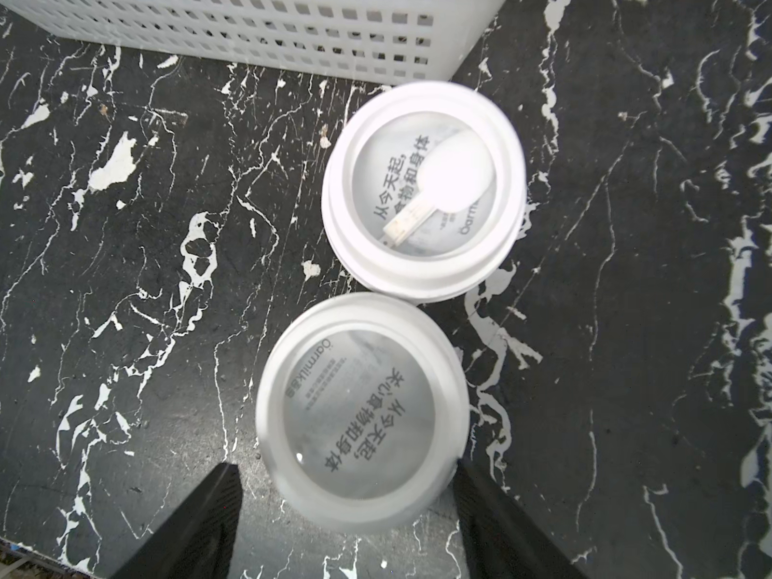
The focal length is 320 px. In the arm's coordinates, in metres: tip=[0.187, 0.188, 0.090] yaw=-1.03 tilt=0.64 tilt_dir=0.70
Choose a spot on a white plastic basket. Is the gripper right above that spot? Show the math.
White plastic basket: at (392, 43)
Where the gripper would land: (367, 421)
Error right in the picture ~ 0.015 m
Error up in the picture ~ 0.166 m
Picture right, in the arm's axes = (cos(yaw), sin(yaw)) = (cos(-1.03), sin(-1.03)) = (0.515, -0.857)
Picture up, in the arm's axes = (-sin(yaw), cos(yaw)) = (0.857, 0.515)
Move = error right * picture right + error up * picture up = 0.015 * (0.515, -0.857) + 0.166 * (0.857, 0.515) = (0.150, 0.073) m
New position = tip + move = (0.187, 0.188) + (0.150, 0.073) = (0.337, 0.261) m
Length of the move = sqrt(0.150**2 + 0.073**2) = 0.167 m
Lined up (within 0.02 m)? 0.167 >= 0.02, so no
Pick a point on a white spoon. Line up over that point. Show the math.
White spoon: at (456, 167)
Where the gripper would land: (367, 421)
Error right in the picture ~ 0.036 m
Error up in the picture ~ 0.094 m
Picture right, in the arm's axes = (cos(yaw), sin(yaw)) = (cos(-1.03), sin(-1.03)) = (0.515, -0.857)
Picture up, in the arm's axes = (-sin(yaw), cos(yaw)) = (0.857, 0.515)
Move = error right * picture right + error up * picture up = 0.036 * (0.515, -0.857) + 0.094 * (0.857, 0.515) = (0.099, 0.018) m
New position = tip + move = (0.187, 0.188) + (0.099, 0.018) = (0.286, 0.206) m
Length of the move = sqrt(0.099**2 + 0.018**2) = 0.101 m
Lined up already (within 0.02 m)? 0.101 >= 0.02, so no
